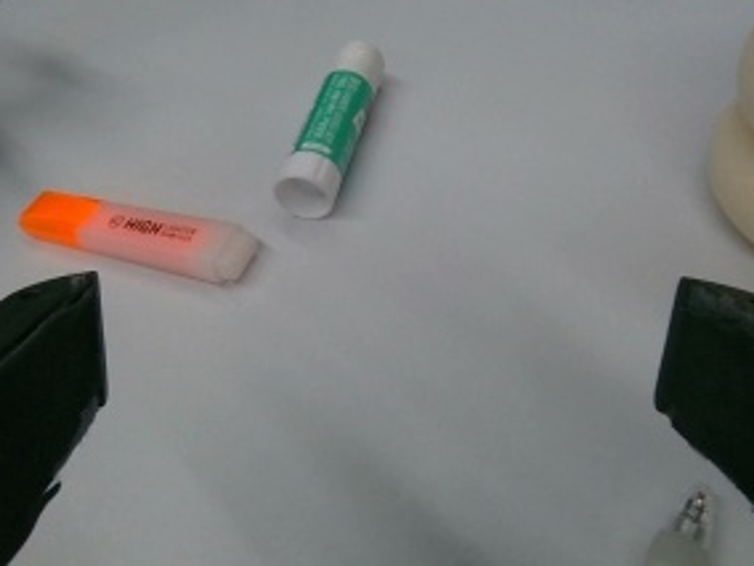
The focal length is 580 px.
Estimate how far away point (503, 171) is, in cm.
23.5
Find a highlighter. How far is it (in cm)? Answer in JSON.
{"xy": [197, 248], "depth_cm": 22.4}
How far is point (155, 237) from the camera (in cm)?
23.3
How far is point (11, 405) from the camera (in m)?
0.06
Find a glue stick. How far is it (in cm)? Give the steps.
Pixel: (314, 168)
Endpoints: (306, 119), (356, 139)
Size in the image = √((356 - 306)² + (139 - 119)²) = 54 px
Actual size ≈ 2.2 cm
Depth = focal length · actual size / size in the image = 580 · 2.2 / 54 = 23.6 cm
